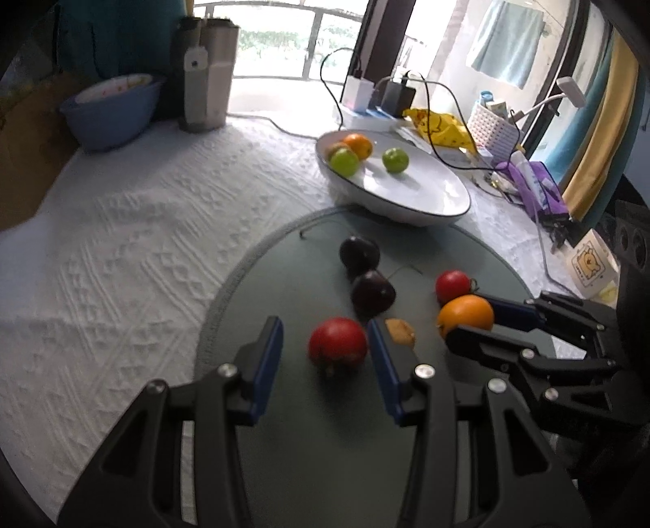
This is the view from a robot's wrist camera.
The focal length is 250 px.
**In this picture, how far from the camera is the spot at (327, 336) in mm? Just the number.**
114

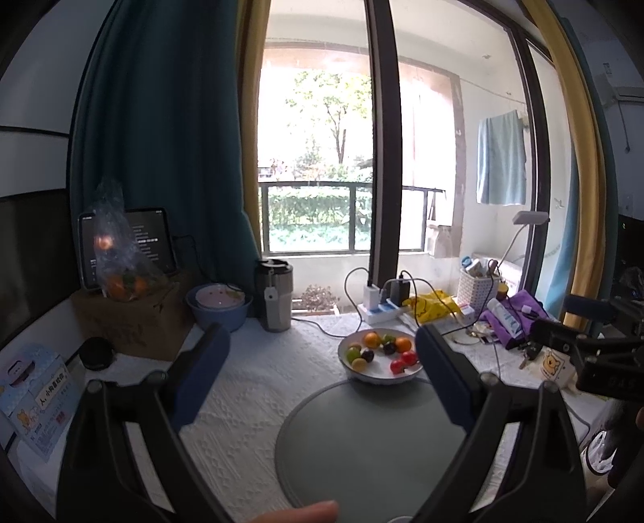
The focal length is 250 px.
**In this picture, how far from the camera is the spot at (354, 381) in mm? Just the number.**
403

